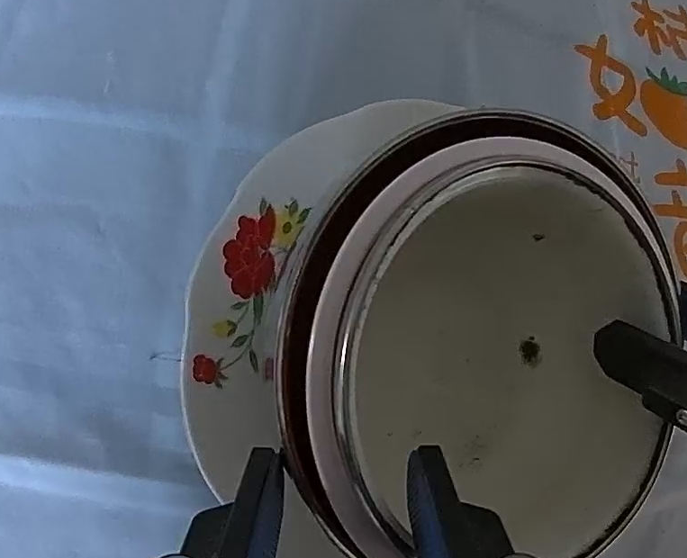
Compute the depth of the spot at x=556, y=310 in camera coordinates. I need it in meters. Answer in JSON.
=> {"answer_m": 0.160}
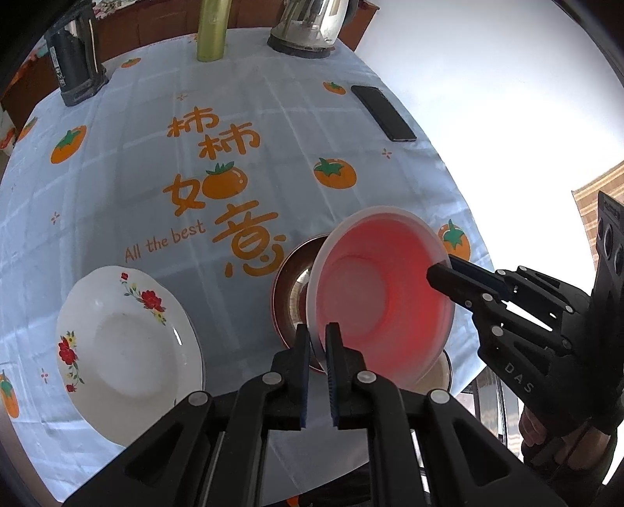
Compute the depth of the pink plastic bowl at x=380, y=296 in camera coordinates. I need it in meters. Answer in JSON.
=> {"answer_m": 0.188}
